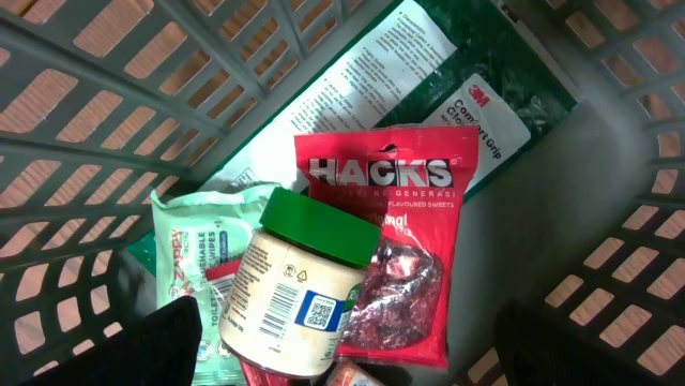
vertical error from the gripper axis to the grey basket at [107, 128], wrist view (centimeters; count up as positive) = 3.3
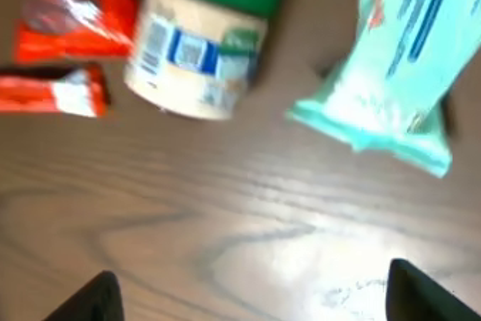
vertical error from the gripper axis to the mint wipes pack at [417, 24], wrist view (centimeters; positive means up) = 2.7
